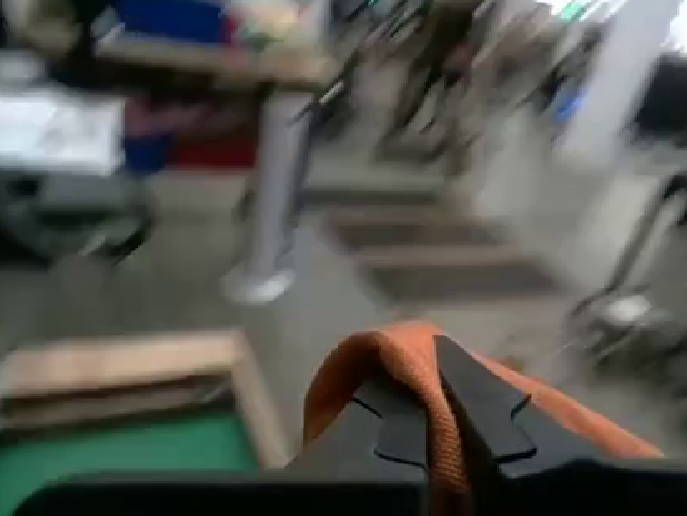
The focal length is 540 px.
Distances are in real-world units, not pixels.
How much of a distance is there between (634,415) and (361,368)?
2.745 m

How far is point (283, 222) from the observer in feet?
8.673

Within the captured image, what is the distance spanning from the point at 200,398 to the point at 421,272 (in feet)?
8.051

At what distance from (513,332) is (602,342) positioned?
52.5 cm

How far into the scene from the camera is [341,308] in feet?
8.759

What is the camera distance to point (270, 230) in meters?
2.642

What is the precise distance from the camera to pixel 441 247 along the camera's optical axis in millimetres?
3499

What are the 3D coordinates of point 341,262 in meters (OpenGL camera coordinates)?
(-0.006, -0.025, -3.091)

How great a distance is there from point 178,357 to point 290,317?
1699 millimetres

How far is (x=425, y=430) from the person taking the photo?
0.072 meters

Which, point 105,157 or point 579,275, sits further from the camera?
point 579,275

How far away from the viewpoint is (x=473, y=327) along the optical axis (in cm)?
274.6

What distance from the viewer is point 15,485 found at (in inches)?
23.81

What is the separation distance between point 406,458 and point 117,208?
1058 millimetres

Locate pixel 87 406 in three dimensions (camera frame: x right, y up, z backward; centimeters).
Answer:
(-33.4, -19.5, -71.4)

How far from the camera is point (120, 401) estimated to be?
73.3cm

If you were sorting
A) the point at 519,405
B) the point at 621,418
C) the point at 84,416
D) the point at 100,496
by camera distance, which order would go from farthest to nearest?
the point at 621,418
the point at 84,416
the point at 519,405
the point at 100,496

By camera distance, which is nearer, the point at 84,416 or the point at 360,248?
the point at 84,416

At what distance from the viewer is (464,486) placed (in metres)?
0.072

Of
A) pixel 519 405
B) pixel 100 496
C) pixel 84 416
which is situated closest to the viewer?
pixel 100 496

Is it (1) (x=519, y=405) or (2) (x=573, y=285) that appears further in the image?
(2) (x=573, y=285)

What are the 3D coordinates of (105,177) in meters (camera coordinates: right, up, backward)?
(-0.464, 0.157, -1.074)

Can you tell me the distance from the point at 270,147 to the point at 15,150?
1509 millimetres
